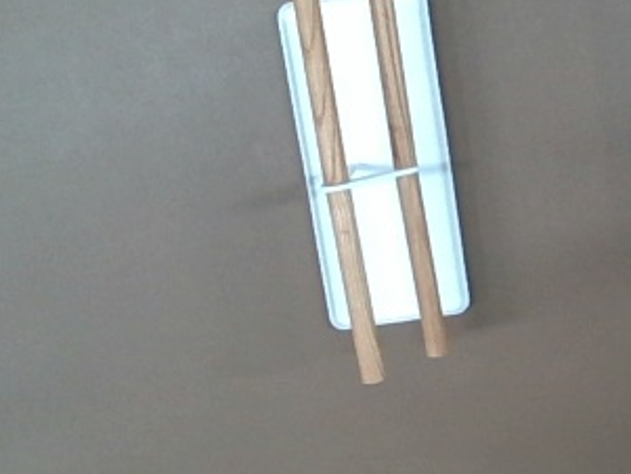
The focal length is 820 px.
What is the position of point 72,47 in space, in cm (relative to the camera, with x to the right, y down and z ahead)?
(-17.0, -13.5, 60.9)

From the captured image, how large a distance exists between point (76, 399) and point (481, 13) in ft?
1.38

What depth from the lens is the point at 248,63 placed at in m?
0.59

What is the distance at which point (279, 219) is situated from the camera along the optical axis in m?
0.61

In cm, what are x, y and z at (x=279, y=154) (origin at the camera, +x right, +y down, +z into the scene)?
(-2.4, -6.0, 60.2)

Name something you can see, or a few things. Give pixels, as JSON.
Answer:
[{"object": "tray", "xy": [420, 97]}]

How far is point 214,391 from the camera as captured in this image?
64.3 centimetres

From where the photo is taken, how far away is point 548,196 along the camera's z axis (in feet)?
1.90

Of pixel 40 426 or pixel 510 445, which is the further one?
pixel 40 426

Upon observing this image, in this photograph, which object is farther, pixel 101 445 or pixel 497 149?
pixel 101 445

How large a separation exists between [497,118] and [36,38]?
13.11 inches

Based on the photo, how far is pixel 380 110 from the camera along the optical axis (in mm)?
572

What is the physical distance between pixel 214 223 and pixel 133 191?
6.3 cm

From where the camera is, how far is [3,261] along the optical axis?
0.65 m

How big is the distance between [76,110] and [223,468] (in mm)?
293

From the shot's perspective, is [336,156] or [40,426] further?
[40,426]

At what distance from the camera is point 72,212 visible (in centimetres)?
63.2

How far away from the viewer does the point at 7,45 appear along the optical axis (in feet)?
2.02
